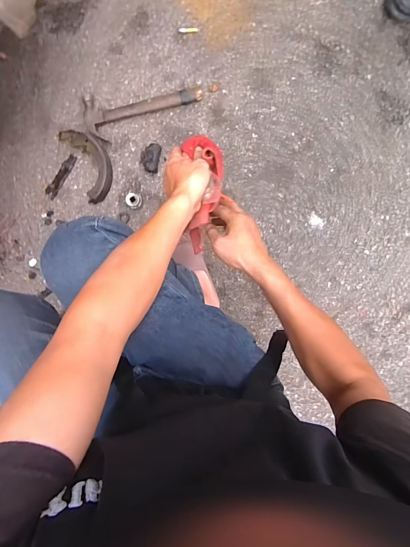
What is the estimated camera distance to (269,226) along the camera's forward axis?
0.816 m

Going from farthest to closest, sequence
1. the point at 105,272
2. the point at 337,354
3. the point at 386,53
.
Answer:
the point at 386,53 → the point at 337,354 → the point at 105,272

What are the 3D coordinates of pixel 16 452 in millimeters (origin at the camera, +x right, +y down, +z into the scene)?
(-128, 121, 208)

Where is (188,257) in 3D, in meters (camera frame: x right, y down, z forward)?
(-0.043, -0.043, 0.818)

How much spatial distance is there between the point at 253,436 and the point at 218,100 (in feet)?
2.641

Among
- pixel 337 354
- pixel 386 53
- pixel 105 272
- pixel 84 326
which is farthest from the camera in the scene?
pixel 386 53

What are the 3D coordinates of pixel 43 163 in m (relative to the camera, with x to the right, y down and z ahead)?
(-0.441, -0.300, 0.839)

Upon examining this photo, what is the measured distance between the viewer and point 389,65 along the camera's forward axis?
788 millimetres

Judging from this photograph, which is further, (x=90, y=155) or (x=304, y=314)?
(x=90, y=155)

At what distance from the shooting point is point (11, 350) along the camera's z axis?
493 mm

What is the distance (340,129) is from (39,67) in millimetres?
818

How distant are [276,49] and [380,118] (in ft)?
1.070

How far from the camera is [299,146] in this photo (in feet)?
2.649

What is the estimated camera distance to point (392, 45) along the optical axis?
786mm

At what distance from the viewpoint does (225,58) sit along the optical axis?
0.800 m

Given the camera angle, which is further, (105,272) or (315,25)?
(315,25)

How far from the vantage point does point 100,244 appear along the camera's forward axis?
1.385 ft

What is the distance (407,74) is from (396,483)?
957 millimetres

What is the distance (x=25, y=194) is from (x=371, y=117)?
0.950 m

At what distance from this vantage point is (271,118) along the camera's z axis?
2.651ft

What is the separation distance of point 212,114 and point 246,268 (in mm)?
543

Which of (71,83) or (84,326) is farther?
(71,83)

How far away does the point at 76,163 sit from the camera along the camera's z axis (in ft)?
2.729
